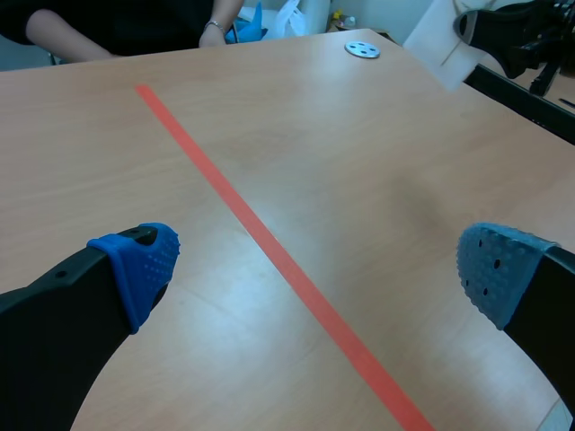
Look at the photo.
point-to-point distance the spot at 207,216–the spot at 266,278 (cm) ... 9.6
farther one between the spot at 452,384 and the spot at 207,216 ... spot at 207,216
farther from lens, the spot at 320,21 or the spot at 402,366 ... spot at 320,21
